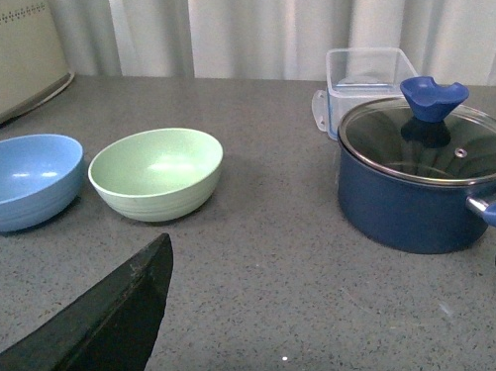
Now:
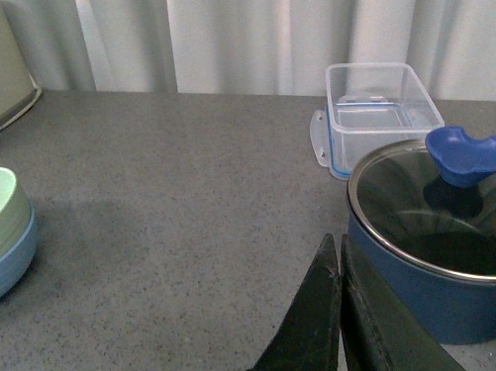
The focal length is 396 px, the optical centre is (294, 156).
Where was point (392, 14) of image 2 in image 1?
[386, 5]
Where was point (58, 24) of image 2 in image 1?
[91, 15]
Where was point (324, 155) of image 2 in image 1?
[323, 122]
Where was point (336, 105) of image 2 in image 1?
[335, 85]
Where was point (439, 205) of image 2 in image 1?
[412, 139]
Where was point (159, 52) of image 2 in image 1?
[179, 42]
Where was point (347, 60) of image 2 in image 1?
[346, 47]
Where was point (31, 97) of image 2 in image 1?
[65, 79]
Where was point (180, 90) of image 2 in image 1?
[197, 75]
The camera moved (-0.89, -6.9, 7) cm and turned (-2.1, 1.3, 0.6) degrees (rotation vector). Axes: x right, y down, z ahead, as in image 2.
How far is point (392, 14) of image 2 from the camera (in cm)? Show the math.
In image 1: (386, 5)
Lens distortion: small
Without the rotation = (386, 5) rotated by (2.1, -1.3, -0.6) degrees = (376, -12)
Shift in y = -12 − 14 = -26 px
Pixels from centre = -12 − 156 = -168 px
Depth = (focal length × move down − pixels from centre × move ahead) / shift = (396 × (-6.9) − (-168) × 7) / (-26) = (-2732.4 − (-1176)) / (-26) = -1556.4 / (-26) = 59.9 cm
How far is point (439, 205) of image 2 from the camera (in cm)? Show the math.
In image 1: (412, 139)
Lens distortion: small
Without the rotation = (412, 139) rotated by (2.1, -1.3, -0.6) degrees = (402, 123)
Shift in y = 123 − 205 = -82 px
Pixels from centre = 123 − 156 = -33 px
Depth = (focal length × move down − pixels from centre × move ahead) / shift = (396 × (-6.9) − (-33) × 7) / (-82) = (-2732.4 − (-231)) / (-82) = -2501.4 / (-82) = 30.5 cm
